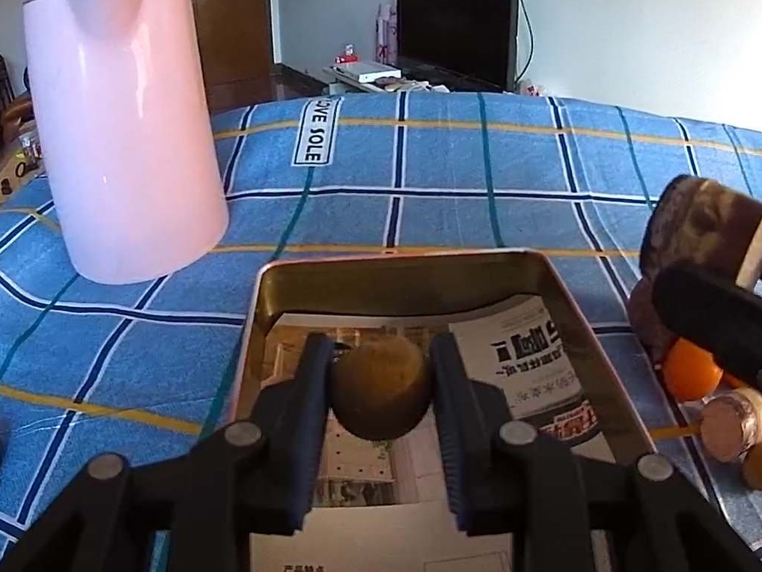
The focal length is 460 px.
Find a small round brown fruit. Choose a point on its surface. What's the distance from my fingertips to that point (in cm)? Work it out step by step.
Where the fingertips would meet: pixel (379, 350), depth ≈ 13.1 cm
Small round brown fruit: pixel (378, 386), depth ≈ 9.9 cm
Ahead = object depth - fingertip depth = 9.9 - 13.1 = -3.2 cm
Right of the fingertips ≈ 0.0 cm
Down from the fingertips ≈ 0.0 cm
Total distance = sqrt(ahead^2 + right^2 + down^2) = sqrt((-3.2)^2 + 0.0^2 + 0.0^2) = 3.2 cm
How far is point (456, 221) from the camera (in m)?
0.35
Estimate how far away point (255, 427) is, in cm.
7.8
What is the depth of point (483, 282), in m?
0.24
